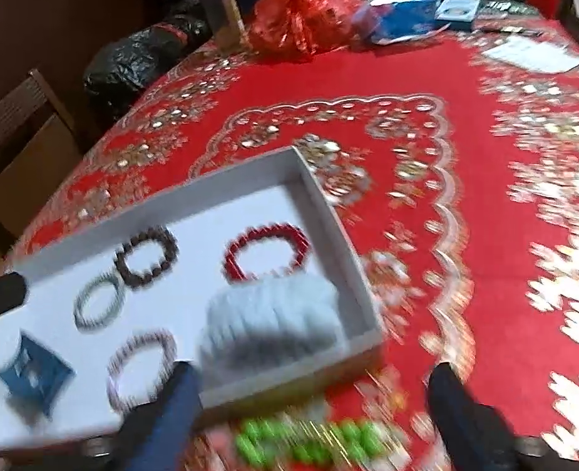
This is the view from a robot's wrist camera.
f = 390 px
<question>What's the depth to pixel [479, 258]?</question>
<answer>24.7 centimetres.</answer>
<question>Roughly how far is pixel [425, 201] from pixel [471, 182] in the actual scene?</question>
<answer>4.8 centimetres.</answer>
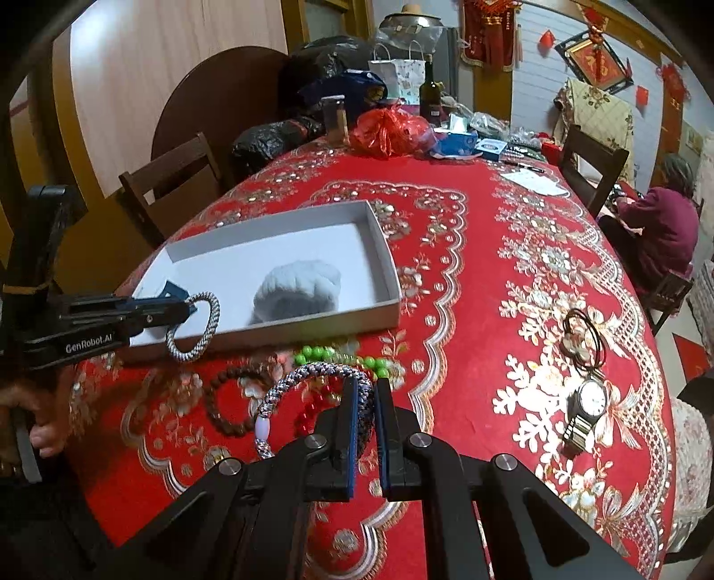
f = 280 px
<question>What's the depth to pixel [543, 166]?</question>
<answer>60.8 centimetres.</answer>
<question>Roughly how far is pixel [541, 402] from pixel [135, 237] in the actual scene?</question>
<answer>105.0 centimetres.</answer>
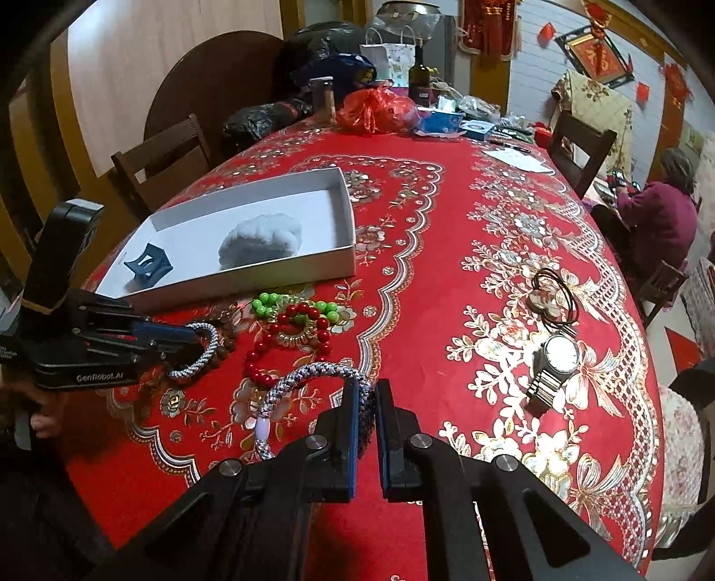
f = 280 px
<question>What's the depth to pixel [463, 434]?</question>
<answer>15.7 centimetres.</answer>
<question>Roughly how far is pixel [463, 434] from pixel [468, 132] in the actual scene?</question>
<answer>76.7 centimetres.</answer>
